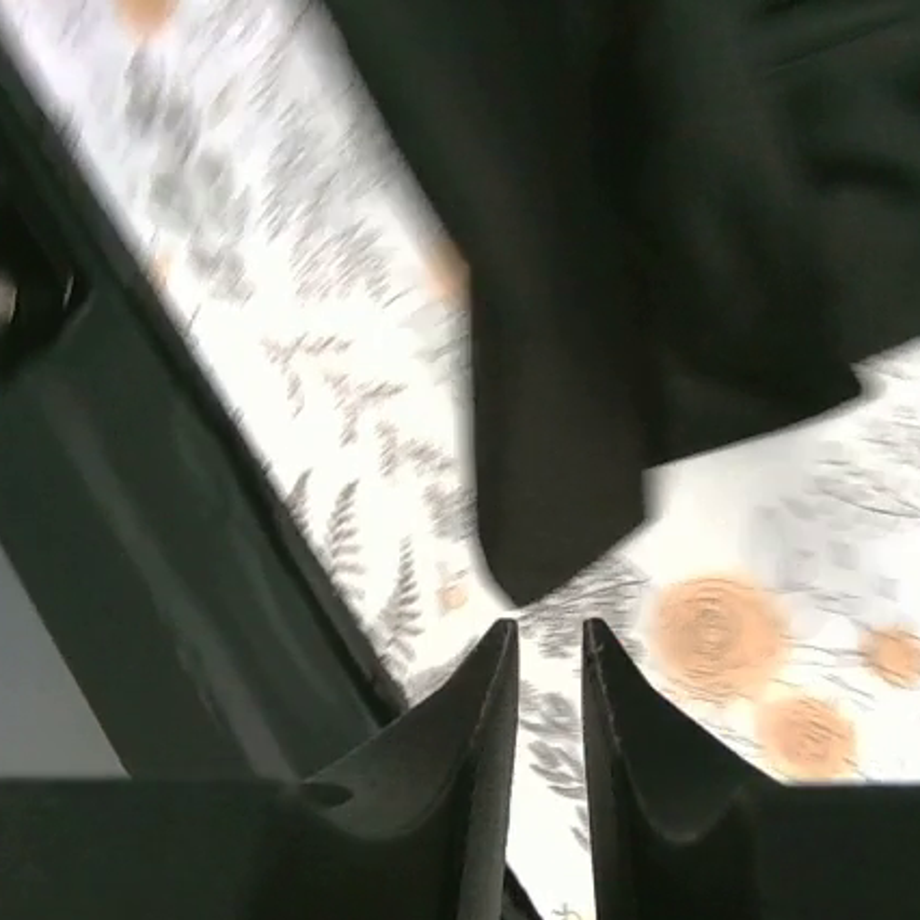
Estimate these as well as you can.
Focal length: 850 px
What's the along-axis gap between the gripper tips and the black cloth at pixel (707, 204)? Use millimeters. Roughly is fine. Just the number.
142

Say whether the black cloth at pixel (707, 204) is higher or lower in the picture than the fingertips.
higher

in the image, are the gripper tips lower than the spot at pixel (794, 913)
no

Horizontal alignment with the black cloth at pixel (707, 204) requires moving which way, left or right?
right

